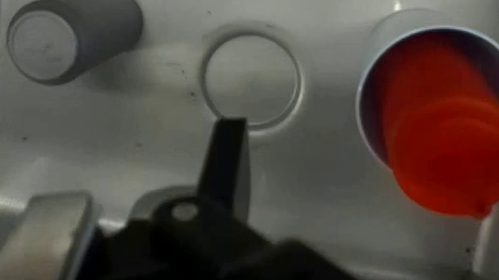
Set the gripper width for the red squeeze bottle at (x=451, y=131): how wide is it in centimetres? 3.4cm.
closest to cam between the grey cylinder at (x=80, y=27) and the red squeeze bottle at (x=451, y=131)? The red squeeze bottle.
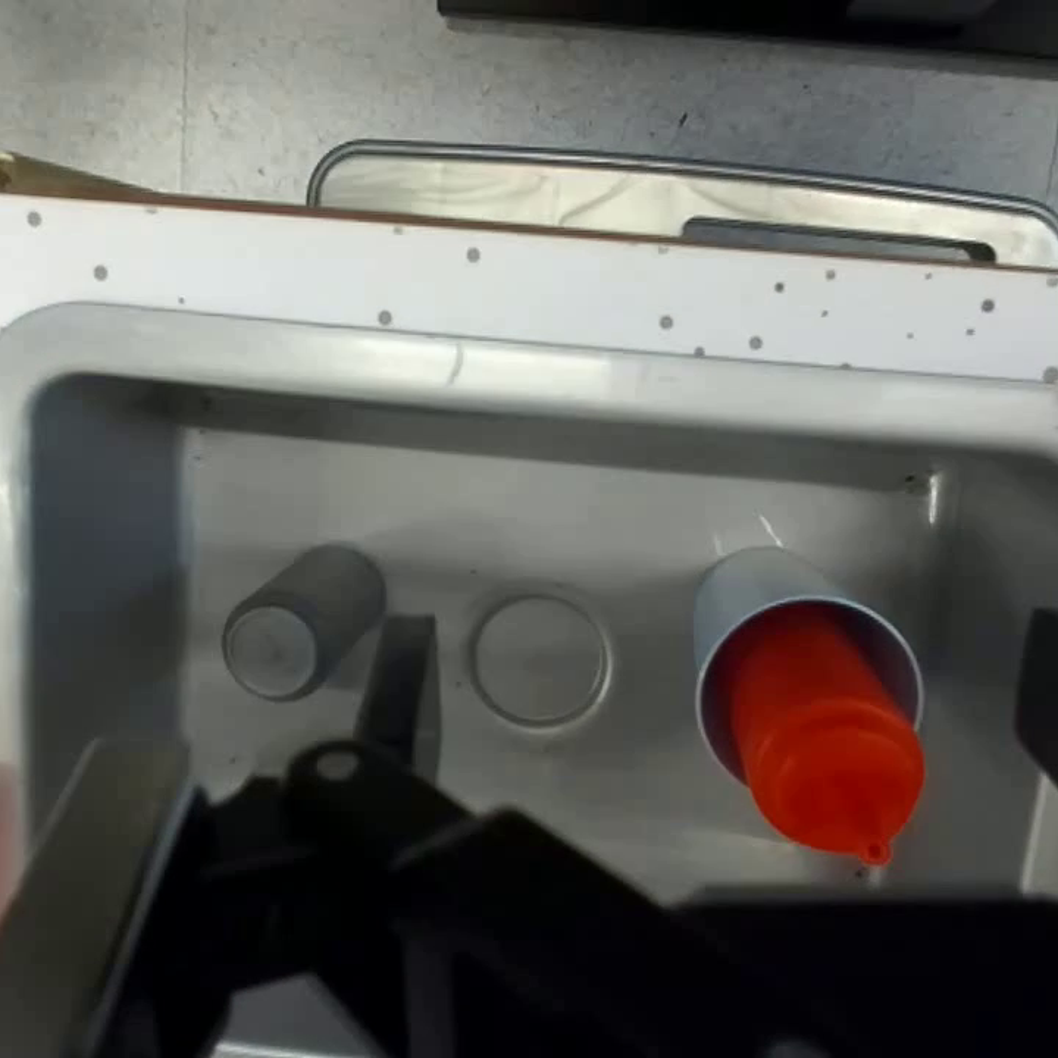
Set the gripper width for the grey cylinder at (x=307, y=614): how wide is it in centimetres? 2.6cm.
closest to cam between the grey cylinder at (x=307, y=614) and the red squeeze bottle at (x=823, y=732)? The red squeeze bottle.
